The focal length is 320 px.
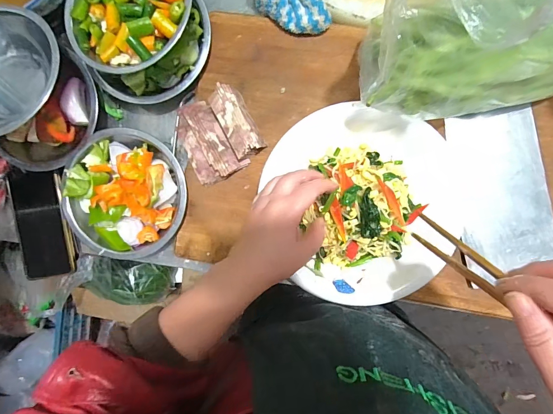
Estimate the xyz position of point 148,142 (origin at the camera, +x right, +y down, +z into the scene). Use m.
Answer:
(-0.170, -0.085, 0.426)

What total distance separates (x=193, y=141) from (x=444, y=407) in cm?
37.9

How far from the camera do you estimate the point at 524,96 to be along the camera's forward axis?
35.3 cm

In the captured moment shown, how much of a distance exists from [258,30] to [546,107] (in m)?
0.368

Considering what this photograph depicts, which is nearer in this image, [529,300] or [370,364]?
[529,300]

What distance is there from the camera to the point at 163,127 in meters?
0.464

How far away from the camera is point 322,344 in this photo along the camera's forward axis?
0.894 ft

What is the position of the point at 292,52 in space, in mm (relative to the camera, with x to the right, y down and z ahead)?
(21, -200, 416)

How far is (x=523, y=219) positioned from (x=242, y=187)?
0.357 m

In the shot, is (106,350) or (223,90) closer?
(106,350)

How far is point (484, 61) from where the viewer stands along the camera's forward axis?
290 millimetres

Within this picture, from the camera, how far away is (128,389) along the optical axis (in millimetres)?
231

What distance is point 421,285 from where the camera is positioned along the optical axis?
374mm

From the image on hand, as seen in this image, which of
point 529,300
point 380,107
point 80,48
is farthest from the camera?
point 80,48

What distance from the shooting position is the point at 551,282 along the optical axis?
17.9 centimetres

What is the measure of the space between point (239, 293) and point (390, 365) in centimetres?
13.7

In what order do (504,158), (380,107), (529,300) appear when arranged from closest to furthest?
(529,300)
(380,107)
(504,158)

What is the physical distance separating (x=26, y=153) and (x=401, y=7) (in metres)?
0.518

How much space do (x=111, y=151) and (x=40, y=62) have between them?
14.5 centimetres

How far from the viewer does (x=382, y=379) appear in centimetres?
22.5

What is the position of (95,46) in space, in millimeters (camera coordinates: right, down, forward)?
(-209, -186, 372)

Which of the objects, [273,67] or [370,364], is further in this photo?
[273,67]

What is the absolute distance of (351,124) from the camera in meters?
0.384
